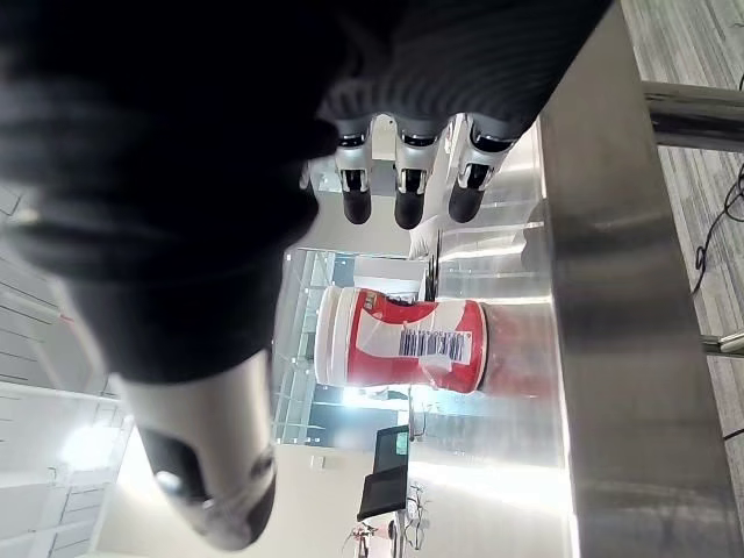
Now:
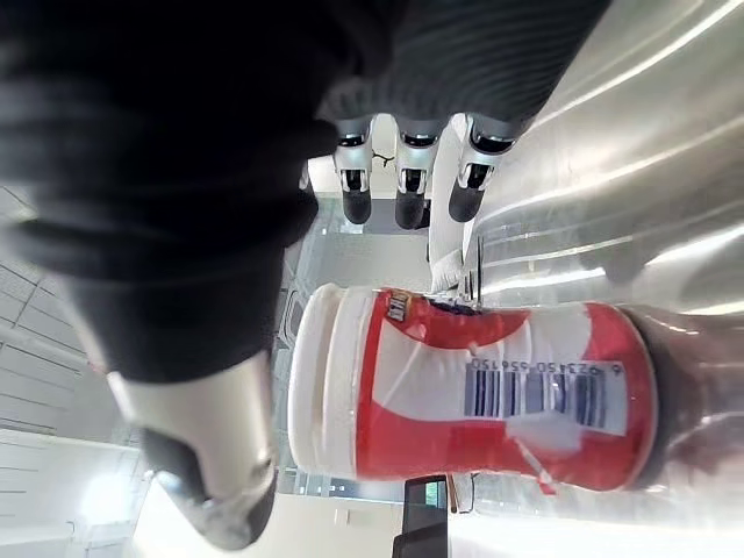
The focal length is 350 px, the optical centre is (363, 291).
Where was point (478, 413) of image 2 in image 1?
[405, 354]
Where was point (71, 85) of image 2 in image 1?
on the gripper
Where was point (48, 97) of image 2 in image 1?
on the gripper
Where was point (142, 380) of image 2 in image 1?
on the gripper
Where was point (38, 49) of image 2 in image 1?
on the gripper
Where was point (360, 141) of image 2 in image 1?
on the gripper
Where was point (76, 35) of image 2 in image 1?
on the gripper
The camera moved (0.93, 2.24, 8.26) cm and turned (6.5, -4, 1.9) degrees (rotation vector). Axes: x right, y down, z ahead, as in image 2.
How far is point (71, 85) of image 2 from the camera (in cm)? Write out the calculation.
Match in image 1: it moves with the camera, so can't triangulate
Depth ≈ 3.8 cm
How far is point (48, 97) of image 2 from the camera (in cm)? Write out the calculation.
Match in image 1: it moves with the camera, so can't triangulate
Depth ≈ 3.9 cm
